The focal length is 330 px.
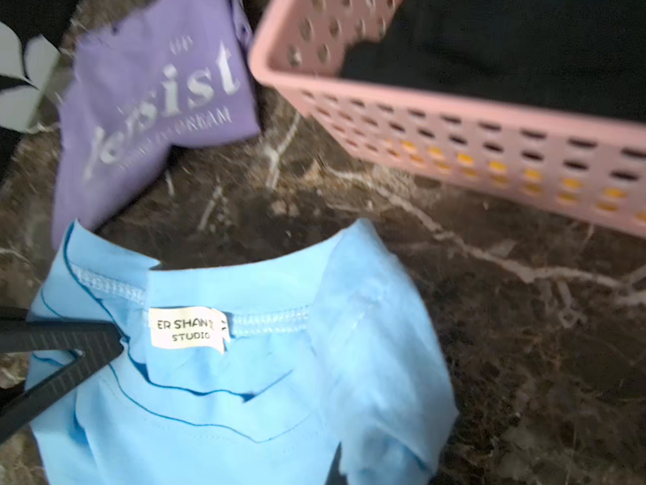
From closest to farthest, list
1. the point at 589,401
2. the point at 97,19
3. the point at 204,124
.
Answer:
the point at 589,401 → the point at 204,124 → the point at 97,19

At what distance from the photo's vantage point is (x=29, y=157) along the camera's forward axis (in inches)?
19.73

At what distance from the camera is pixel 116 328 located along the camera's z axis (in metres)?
0.18

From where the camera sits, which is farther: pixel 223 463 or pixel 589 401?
pixel 223 463

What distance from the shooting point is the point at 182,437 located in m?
0.16

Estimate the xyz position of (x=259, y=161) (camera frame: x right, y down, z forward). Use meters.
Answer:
(-0.047, -0.058, 0.271)

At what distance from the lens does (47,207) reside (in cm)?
43.9

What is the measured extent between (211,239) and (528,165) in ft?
0.75

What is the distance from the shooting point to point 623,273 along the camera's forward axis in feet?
0.42

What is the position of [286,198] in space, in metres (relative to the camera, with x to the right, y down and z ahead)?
(-0.024, -0.029, 0.245)

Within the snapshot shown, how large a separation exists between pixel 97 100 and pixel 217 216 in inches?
9.04

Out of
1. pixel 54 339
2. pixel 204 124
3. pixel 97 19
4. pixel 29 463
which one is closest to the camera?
pixel 54 339

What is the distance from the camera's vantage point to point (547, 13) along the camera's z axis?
14.9 cm

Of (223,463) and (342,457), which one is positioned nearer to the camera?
(342,457)

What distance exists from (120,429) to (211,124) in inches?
7.66

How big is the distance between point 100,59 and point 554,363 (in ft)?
1.69

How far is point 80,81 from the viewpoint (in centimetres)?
43.1

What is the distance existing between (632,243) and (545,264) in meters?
0.04

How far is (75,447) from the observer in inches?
6.88

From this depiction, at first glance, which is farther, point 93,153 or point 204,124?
point 93,153

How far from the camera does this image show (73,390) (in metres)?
0.18

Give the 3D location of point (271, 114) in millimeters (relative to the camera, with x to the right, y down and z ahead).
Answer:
(-38, -94, 278)

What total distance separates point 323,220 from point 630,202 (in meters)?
0.16
